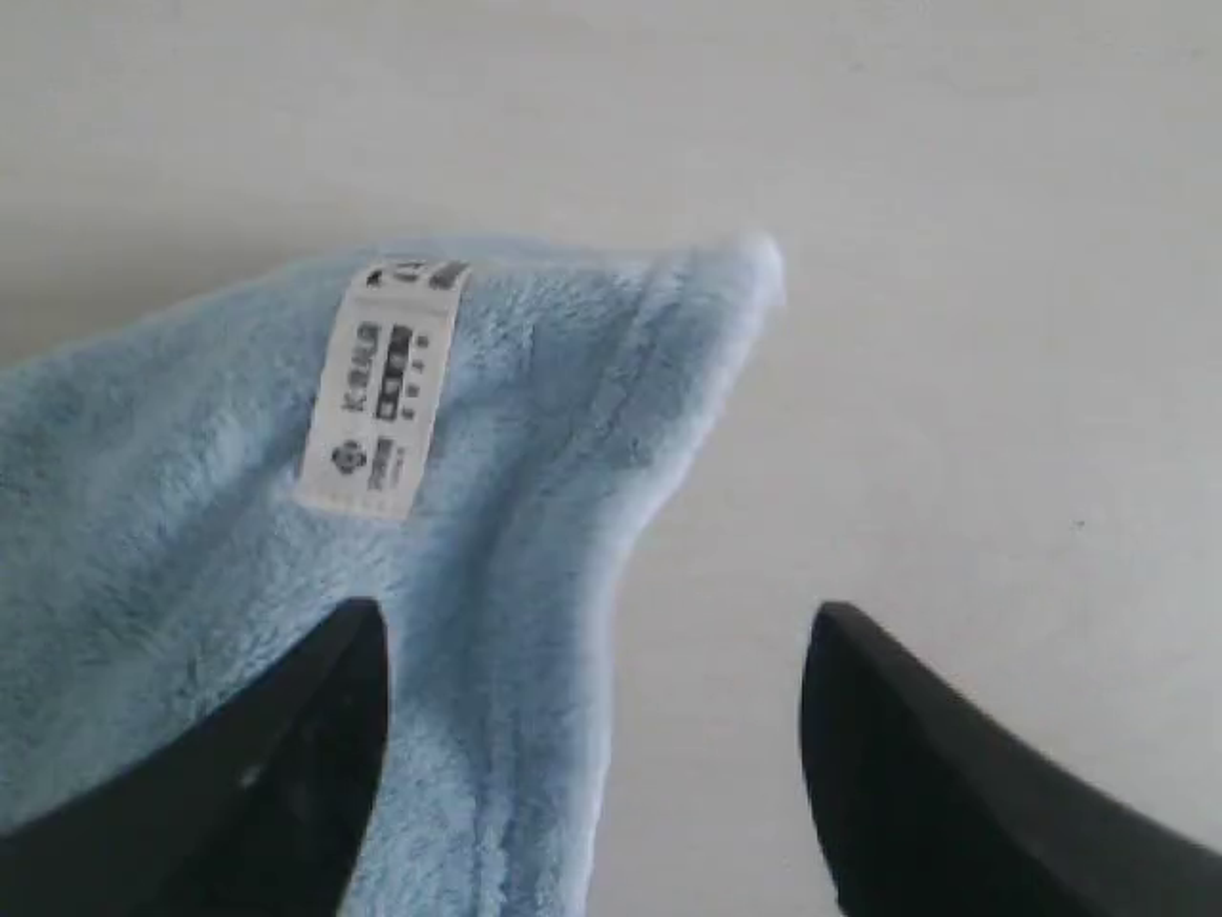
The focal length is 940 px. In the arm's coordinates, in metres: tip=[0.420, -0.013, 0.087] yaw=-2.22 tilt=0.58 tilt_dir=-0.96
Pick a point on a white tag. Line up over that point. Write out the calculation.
White tag: at (382, 394)
Spot straight below the gripper: (513, 640)
Offset right in the image: about -0.031 m
Offset up in the image: about 0.051 m
Image right, in the arm's axes = (cos(yaw), sin(yaw)) = (cos(-2.22), sin(-2.22)) = (-0.605, -0.797)
Image up, in the arm's axes = (-sin(yaw), cos(yaw)) = (0.797, -0.605)
Move = offset right * image right + offset up * image up = -0.031 * (-0.605, -0.797) + 0.051 * (0.797, -0.605) = (0.059, -0.006) m
Goal = tip + move = (0.420, -0.013) + (0.059, -0.006) = (0.479, -0.019) m
Distance to move = sqrt(0.059^2 + (-0.006)^2) = 0.059 m
Lined up already (within 0.02 m)? 0.059 >= 0.02, so no
